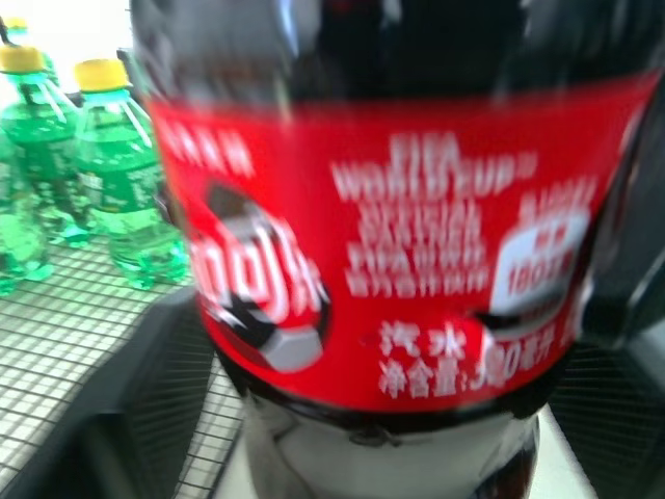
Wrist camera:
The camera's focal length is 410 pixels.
[INFO] pixel x=101, y=102 or pixel x=338, y=125 farther away: Pixel x=101, y=102
[INFO] pixel x=137, y=253 or the red label at x=395, y=261 farther away: Pixel x=137, y=253
[INFO] pixel x=208, y=101 or pixel x=108, y=173 farther away: Pixel x=108, y=173
